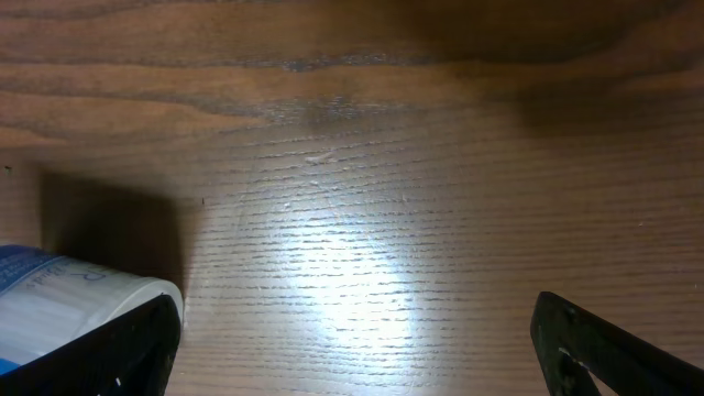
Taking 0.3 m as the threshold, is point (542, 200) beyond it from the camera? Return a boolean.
false

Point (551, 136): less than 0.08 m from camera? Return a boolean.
false

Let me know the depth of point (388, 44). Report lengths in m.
0.140 m

